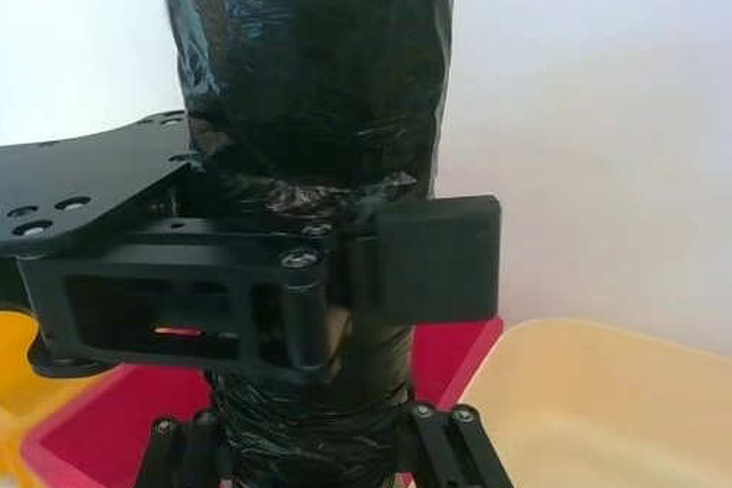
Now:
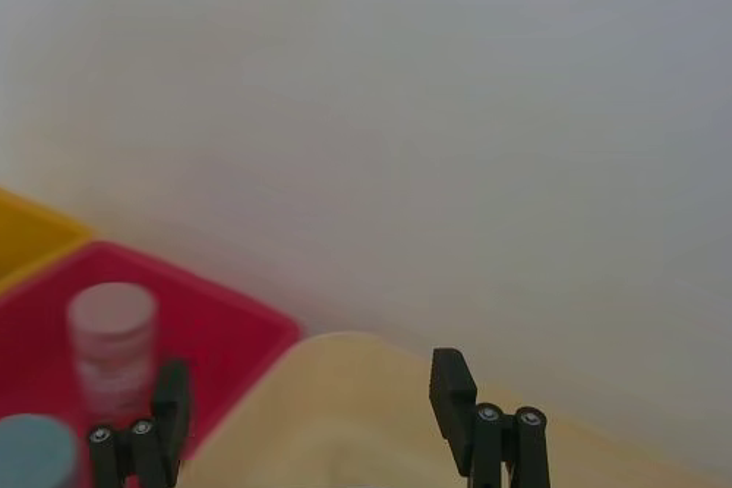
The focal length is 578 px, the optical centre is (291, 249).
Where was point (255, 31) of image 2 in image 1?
hidden
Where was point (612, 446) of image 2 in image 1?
out of view
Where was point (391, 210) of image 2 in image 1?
[579, 195]
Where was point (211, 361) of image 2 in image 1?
hidden
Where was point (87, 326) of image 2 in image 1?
hidden
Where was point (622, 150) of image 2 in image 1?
out of view
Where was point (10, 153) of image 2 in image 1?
hidden
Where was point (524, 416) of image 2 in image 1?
on the gripper
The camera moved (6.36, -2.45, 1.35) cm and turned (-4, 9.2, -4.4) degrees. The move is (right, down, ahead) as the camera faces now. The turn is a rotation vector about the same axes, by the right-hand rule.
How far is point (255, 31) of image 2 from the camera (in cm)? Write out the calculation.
Same point in image 1: hidden, so can't triangulate
Depth by eye ≈ 37.9 cm
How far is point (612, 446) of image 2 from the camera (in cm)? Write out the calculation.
Same point in image 1: out of view, so can't triangulate
Depth by eye ≈ 31.8 cm
